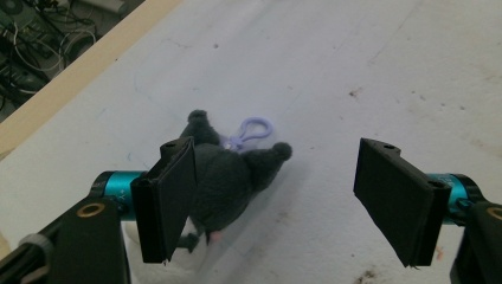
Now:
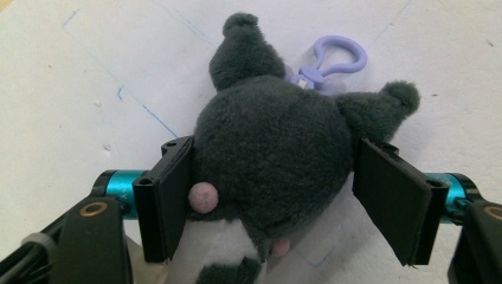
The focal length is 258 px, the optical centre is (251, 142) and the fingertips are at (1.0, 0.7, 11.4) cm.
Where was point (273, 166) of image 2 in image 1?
[202, 186]
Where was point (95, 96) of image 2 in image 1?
[113, 159]
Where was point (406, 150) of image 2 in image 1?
[296, 180]
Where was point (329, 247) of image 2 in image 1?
[252, 243]
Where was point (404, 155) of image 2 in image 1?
[294, 183]
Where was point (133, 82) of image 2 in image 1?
[138, 149]
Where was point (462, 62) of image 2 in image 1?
[327, 128]
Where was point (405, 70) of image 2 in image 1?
[295, 135]
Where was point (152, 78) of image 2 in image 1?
[149, 146]
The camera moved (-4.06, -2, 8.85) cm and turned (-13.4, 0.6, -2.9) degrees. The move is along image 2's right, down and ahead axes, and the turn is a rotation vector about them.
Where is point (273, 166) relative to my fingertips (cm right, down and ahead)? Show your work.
Match in image 1: (202, 186)
Lens distortion: small
Corrected for the turn = (202, 186) rotated by (13.4, -0.6, 2.9) degrees = (199, 123)
Disparity in x = 199 - 273 = -74 px
Pixels from centre = 199 - 251 = -52 px
Depth = (focal length · move right - pixels from centre · move ahead) / disparity = (258 · (-4.06) - (-52) · 8.85) / (-74) = (-1047.48 - (-460.2)) / (-74) = -587.28 / (-74) = 7.9 cm
Right of the camera = (x - centre x) · depth / focal length = (273 - 251) · 7.9 / 258 = 0.7 cm
Down from the camera = (y - centre y) · depth / focal length = (166 - 142) · 7.9 / 258 = 0.7 cm
Offset = (right, down, depth) - fingertips = (0.7, 0.7, 7.9) - (1.0, 0.7, 11.4) = (-0.3, 0.0, -3.5) cm
Between the fingers? maybe
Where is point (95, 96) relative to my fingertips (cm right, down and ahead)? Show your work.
Match in image 1: (113, 159)
Lens distortion: small, but the shift is too small to rely on once the turn is undone
Depth by eye ≈ 15.4 cm
Right of the camera = (x - centre x) · depth / focal length = (95 - 251) · 15.4 / 258 = -9.3 cm
Down from the camera = (y - centre y) · depth / focal length = (96 - 142) · 15.4 / 258 = -2.7 cm
Offset = (right, down, depth) - fingertips = (-9.3, -2.7, 15.4) - (1.0, 0.7, 11.4) = (-10.3, -3.4, 4.0) cm
Between the fingers? no
